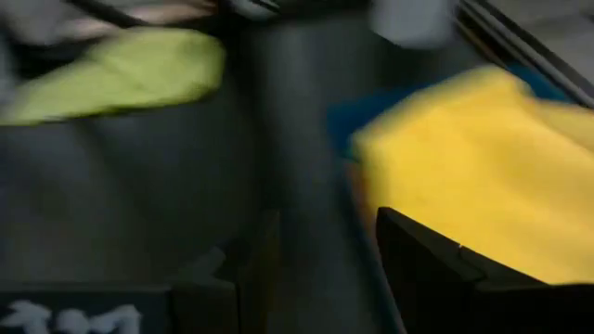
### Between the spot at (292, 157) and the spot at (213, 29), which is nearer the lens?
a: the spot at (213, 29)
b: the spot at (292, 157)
b: the spot at (292, 157)

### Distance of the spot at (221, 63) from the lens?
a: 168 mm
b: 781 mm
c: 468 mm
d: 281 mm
c: 468 mm

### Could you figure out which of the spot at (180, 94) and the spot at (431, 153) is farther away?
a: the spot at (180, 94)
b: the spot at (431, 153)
a: the spot at (180, 94)

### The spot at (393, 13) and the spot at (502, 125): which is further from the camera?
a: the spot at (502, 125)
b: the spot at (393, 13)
b: the spot at (393, 13)

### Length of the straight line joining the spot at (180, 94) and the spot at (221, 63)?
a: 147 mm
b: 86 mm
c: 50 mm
b: 86 mm

